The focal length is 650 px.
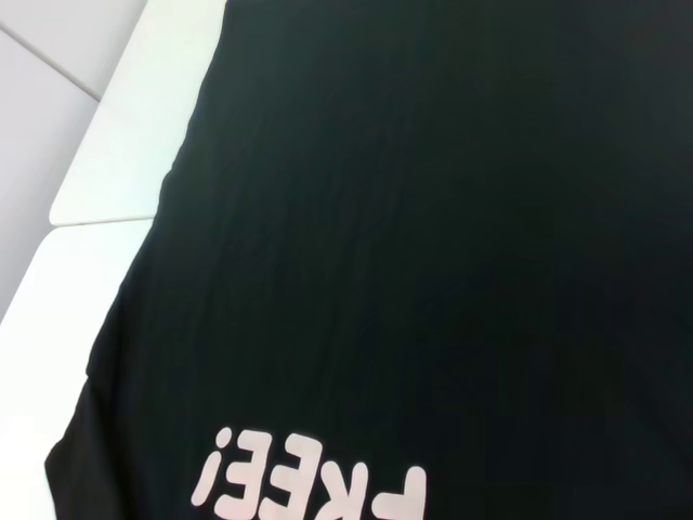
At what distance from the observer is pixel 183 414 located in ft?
1.54

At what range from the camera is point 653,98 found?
0.36 m

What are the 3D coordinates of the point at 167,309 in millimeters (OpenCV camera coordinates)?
(-150, 38, 532)

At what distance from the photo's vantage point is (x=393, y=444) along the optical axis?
0.36 metres

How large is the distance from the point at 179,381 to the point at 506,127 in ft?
0.96

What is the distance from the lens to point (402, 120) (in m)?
0.47

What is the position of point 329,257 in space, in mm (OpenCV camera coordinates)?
(-16, -4, 451)

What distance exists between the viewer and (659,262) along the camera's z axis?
317 mm

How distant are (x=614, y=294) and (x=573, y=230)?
0.04m

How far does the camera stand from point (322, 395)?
40.3 cm

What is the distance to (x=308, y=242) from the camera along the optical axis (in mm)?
470

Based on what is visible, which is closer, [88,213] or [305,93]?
[305,93]

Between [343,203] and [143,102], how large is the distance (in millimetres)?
370

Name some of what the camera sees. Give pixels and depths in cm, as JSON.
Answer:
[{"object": "shirt", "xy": [433, 217], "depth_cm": 41.2}]

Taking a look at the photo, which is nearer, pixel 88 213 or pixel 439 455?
pixel 439 455

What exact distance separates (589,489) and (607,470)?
11 millimetres

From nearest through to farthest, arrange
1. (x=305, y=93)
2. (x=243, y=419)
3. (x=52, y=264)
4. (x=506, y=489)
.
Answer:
(x=506, y=489), (x=243, y=419), (x=305, y=93), (x=52, y=264)

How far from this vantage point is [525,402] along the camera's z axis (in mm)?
326
